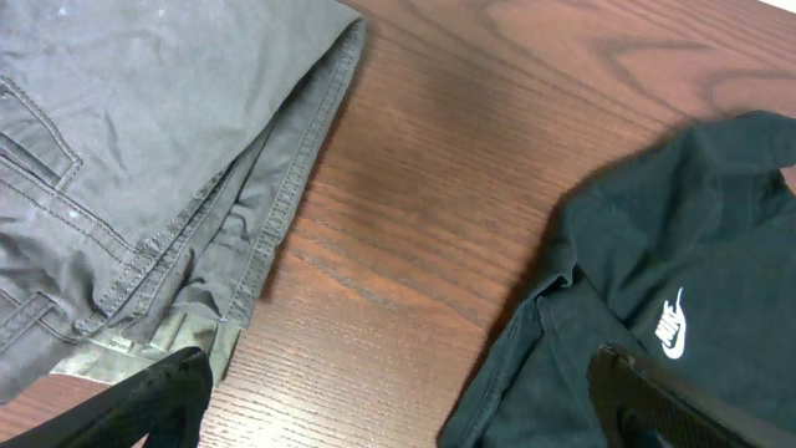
For alignment with the logo, the direction of travel is right.
Relative to my fingers, the black fabric seen at (675,229) is on my right.
In the gripper's forward direction, the gap from the tips to the logo measures 15.4cm.
